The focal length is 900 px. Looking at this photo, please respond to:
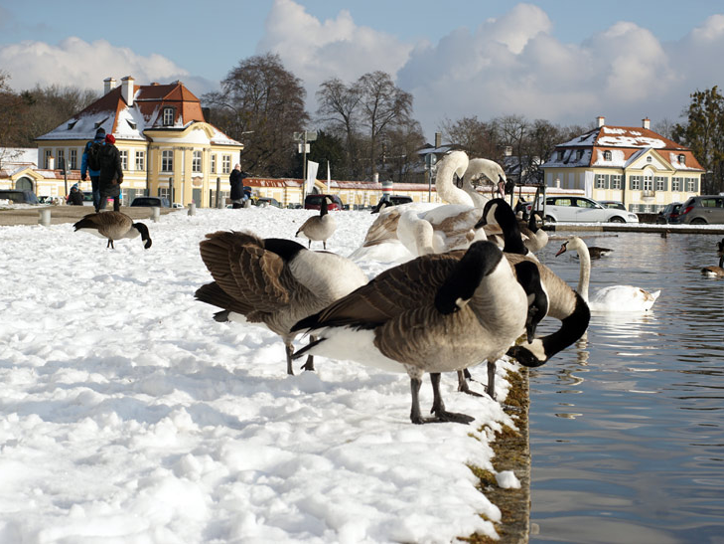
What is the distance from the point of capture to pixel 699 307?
1291 cm

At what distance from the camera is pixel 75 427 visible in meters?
4.34

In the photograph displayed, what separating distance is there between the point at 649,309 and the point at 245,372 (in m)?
7.88

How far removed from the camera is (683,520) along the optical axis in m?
4.18

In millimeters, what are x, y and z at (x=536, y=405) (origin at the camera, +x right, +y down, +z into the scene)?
(1278, 973, 6549)

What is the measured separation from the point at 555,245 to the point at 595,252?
26.6 feet

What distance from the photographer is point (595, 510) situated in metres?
4.27

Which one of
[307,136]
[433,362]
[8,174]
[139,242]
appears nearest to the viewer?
[433,362]

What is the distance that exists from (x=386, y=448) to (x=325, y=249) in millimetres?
13299

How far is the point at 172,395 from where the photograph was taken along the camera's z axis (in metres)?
5.03

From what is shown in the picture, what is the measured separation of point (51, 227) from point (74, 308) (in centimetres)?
1359

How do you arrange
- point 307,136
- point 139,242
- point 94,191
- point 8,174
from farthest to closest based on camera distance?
point 8,174 → point 307,136 → point 94,191 → point 139,242

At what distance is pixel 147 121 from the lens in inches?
3138

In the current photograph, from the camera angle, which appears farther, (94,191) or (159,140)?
(159,140)

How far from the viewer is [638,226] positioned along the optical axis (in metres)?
41.1

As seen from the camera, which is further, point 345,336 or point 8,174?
point 8,174

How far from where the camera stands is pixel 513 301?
435 centimetres

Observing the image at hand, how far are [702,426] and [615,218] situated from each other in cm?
4224

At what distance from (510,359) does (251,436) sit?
346 cm

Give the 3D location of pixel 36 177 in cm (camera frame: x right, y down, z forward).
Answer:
(-2827, -819, 7866)

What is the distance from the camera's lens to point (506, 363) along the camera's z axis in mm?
7041

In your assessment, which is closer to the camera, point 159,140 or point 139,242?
point 139,242

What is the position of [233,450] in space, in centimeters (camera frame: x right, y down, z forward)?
(-56, 78, 398)
